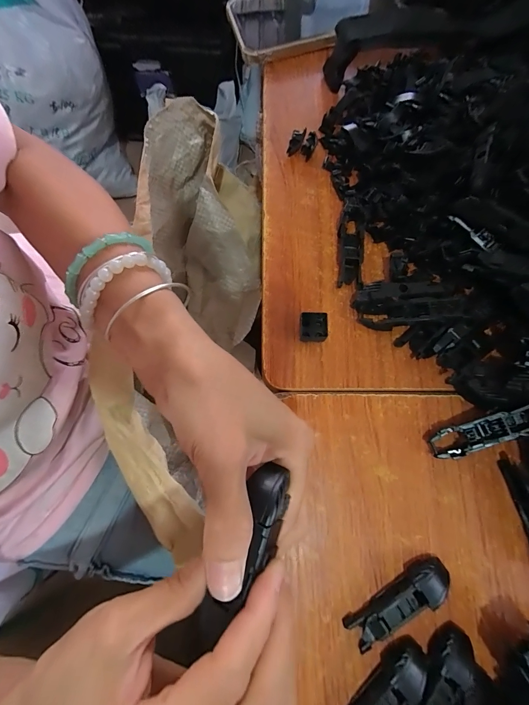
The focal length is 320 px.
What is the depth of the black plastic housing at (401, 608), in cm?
20.3
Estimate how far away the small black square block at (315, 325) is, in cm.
25.1
